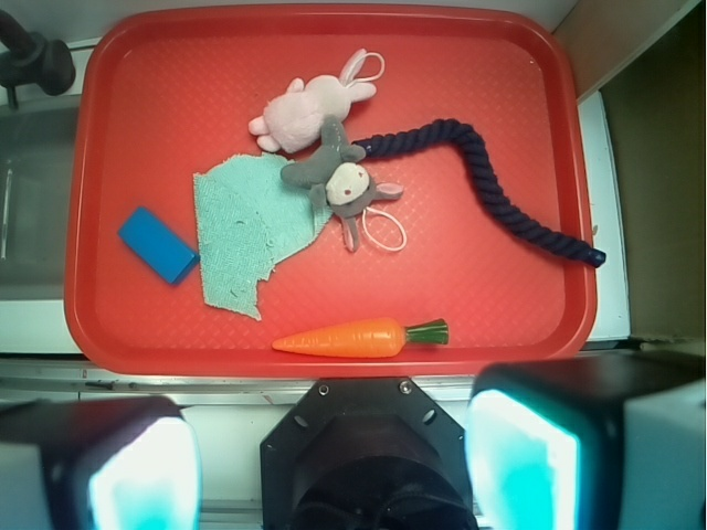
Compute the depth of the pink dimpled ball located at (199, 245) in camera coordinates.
I don't see a pink dimpled ball.
Please tell me the depth of the cloth as seen from the camera.
0.276 m
Give the pixel coordinates of the tray.
(530, 133)
